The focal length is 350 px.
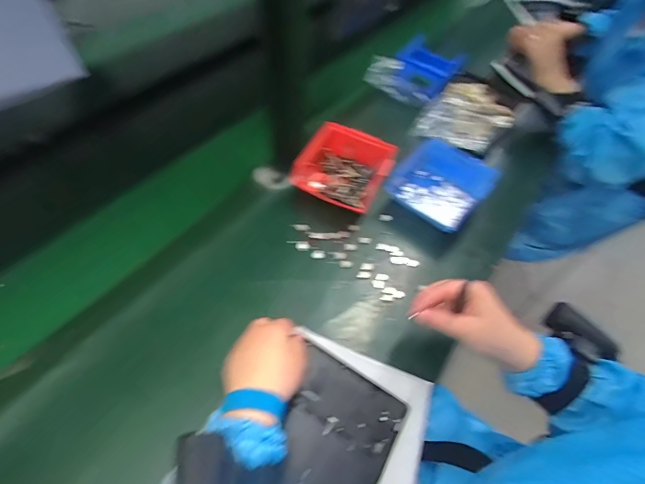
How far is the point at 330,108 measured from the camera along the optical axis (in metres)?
0.829

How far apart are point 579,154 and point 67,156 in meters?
0.999

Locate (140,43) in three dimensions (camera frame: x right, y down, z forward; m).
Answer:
(-0.375, -0.410, 0.722)

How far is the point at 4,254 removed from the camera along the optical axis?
2.406 ft

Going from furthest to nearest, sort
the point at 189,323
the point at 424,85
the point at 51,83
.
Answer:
1. the point at 424,85
2. the point at 51,83
3. the point at 189,323

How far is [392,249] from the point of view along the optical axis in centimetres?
51.7

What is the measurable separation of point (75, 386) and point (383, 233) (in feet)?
1.446

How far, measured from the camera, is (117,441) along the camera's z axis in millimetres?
406

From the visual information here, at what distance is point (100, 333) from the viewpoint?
43.7cm

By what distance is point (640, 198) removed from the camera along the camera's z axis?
2.189 ft

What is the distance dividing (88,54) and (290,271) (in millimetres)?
678

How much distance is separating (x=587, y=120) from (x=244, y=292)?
61.0cm

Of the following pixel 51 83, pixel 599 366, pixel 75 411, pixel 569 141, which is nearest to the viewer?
pixel 599 366

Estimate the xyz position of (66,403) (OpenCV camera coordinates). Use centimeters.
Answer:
(-28.9, 18.2, 39.5)

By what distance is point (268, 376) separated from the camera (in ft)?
1.102

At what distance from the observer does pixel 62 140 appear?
747 mm

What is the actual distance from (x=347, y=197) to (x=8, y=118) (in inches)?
27.92

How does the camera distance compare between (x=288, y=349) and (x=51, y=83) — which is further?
(x=51, y=83)

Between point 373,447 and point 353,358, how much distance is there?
9.2cm

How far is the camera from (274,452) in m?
0.289

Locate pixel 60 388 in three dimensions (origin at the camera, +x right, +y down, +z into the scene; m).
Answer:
(-0.297, 0.166, 0.398)

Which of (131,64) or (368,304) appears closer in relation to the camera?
(368,304)

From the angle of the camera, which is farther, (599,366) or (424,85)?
(424,85)
